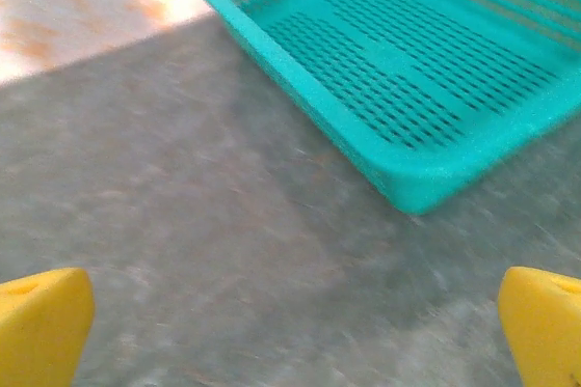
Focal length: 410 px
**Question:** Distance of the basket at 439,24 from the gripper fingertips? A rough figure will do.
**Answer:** The fingertips are 35 cm from the basket at 439,24.

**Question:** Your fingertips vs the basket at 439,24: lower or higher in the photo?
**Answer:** In the photo, the fingertips appear lower than the basket at 439,24.

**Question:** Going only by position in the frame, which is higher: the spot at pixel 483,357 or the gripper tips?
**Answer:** The gripper tips are higher in the frame.

